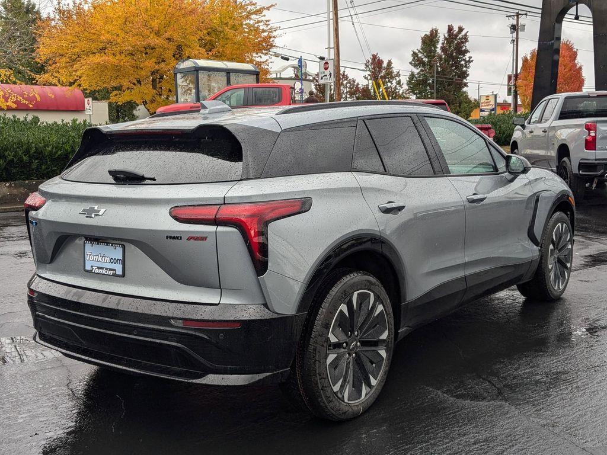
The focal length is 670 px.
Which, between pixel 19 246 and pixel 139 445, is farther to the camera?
pixel 19 246

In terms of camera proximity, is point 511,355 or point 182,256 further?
point 511,355

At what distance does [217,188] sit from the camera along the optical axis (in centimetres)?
322

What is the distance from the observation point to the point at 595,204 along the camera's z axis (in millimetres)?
13383

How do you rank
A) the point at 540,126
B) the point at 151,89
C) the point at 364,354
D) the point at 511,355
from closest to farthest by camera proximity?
the point at 364,354 → the point at 511,355 → the point at 540,126 → the point at 151,89

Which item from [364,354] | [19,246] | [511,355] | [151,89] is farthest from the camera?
[151,89]

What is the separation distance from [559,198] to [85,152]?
3.99 metres

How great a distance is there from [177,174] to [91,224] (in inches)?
20.2

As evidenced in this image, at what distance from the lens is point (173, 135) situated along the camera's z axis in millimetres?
3572

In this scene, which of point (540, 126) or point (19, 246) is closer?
point (19, 246)

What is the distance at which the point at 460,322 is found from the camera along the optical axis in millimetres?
5496

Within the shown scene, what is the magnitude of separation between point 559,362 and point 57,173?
13.9m

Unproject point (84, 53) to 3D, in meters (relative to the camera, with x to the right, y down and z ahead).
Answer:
(-8.58, -6.81, 26.05)

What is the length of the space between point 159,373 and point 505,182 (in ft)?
10.3

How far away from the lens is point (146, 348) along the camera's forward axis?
3256 millimetres

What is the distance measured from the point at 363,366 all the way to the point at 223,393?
92 cm

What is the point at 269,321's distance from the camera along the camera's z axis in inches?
126

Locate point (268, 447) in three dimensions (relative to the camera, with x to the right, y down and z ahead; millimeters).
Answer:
(-176, 1115, 3369)

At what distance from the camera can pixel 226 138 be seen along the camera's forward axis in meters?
3.44

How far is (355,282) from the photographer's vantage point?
361cm

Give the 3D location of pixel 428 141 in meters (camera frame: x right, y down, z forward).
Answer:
(0.86, -0.59, 4.56)

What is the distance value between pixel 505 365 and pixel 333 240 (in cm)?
180

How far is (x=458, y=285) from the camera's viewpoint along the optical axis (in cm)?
453
